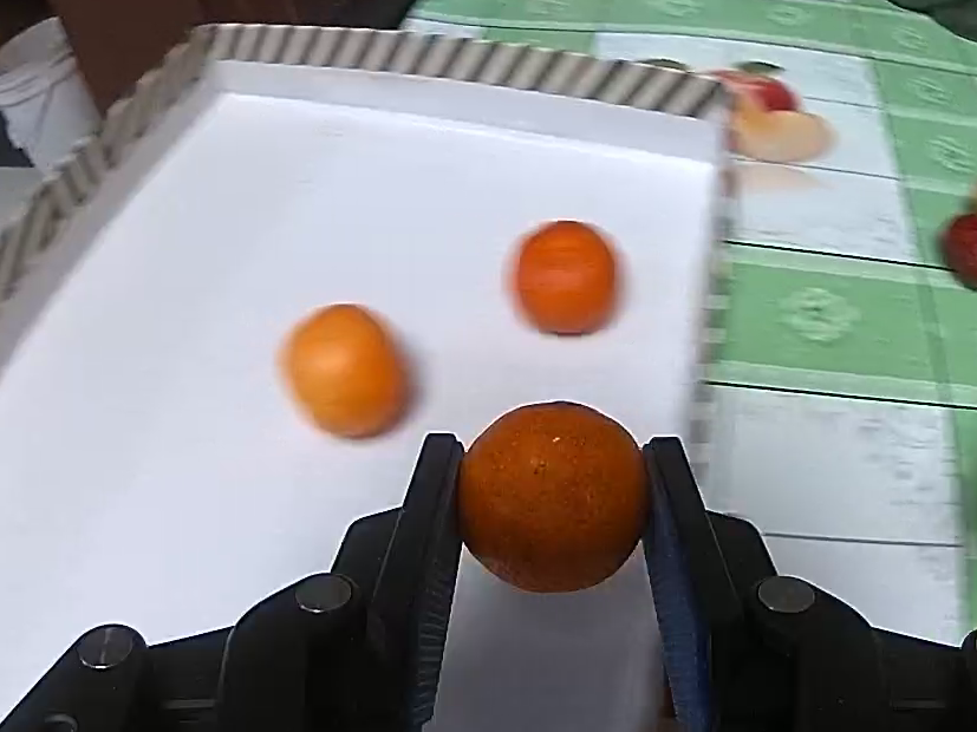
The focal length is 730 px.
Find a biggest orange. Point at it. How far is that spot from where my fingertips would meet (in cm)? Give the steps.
Where the fingertips would meet: at (548, 477), depth ≈ 13.1 cm
Biggest orange: at (554, 488), depth ≈ 10.3 cm
Ahead = object depth - fingertip depth = 10.3 - 13.1 = -2.8 cm
Right of the fingertips ≈ 0.1 cm
Down from the fingertips ≈ -0.6 cm
Total distance = sqrt(ahead^2 + right^2 + down^2) = sqrt((-2.8)^2 + 0.1^2 + (-0.6)^2) = 2.9 cm
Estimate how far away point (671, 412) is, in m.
0.198
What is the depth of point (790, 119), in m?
0.291
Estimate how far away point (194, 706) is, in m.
0.063
